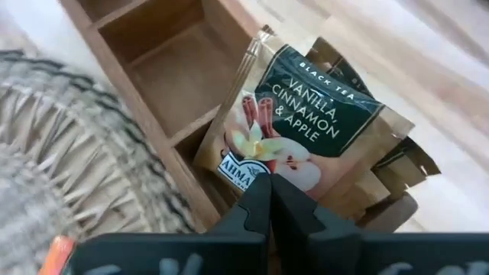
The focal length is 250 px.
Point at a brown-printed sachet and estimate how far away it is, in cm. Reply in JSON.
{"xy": [299, 128], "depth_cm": 9.6}
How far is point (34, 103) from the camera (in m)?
0.165
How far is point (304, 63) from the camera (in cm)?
9.5
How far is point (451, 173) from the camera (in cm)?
15.9
